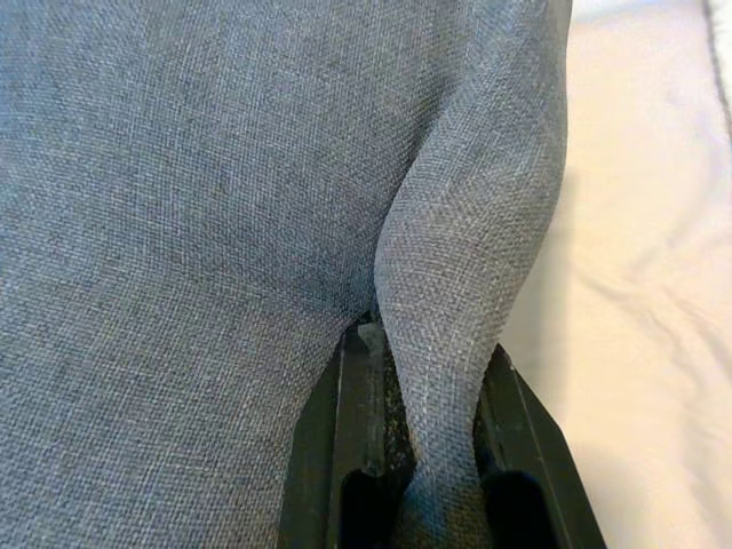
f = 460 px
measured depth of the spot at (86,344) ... 8.3 cm
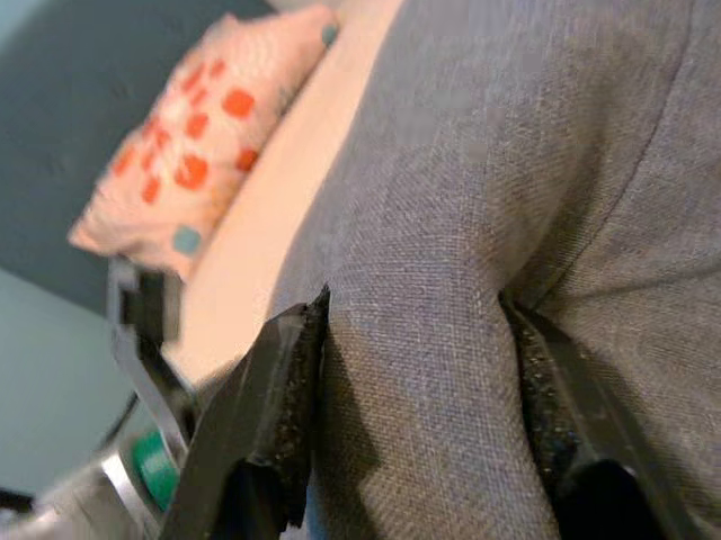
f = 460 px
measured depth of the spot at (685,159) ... 10.4 cm
